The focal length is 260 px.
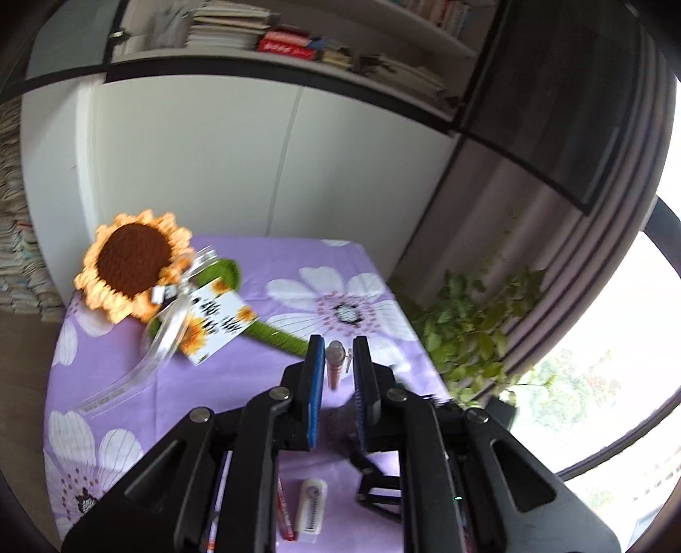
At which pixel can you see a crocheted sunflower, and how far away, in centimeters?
[131, 264], 26.8 centimeters

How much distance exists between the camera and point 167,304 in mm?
289

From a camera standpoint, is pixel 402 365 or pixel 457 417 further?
pixel 402 365

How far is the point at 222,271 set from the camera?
0.376 metres

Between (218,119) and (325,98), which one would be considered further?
(325,98)

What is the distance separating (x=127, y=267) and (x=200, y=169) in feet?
1.239

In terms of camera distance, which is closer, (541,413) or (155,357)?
(155,357)

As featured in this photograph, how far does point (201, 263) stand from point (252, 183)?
363 millimetres

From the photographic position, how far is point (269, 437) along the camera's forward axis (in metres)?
0.058

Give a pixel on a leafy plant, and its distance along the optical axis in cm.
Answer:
(473, 327), 66.4 cm

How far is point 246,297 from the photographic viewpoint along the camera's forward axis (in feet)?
1.267

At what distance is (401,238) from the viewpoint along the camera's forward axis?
0.975 m

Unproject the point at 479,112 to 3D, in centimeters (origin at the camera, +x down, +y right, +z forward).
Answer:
(-52.2, 43.3, 61.8)

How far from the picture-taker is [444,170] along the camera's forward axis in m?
0.826

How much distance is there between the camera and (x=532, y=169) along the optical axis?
0.509 metres

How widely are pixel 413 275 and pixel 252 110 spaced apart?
2.737 ft

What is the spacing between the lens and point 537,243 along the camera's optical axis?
1.922ft

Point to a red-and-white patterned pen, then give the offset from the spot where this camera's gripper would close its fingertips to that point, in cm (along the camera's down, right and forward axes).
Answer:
[334,365], offset (0.7, -0.3, -1.2)

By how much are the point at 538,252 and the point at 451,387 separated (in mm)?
456

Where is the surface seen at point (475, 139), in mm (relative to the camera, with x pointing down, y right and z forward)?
(-424, 407, 641)
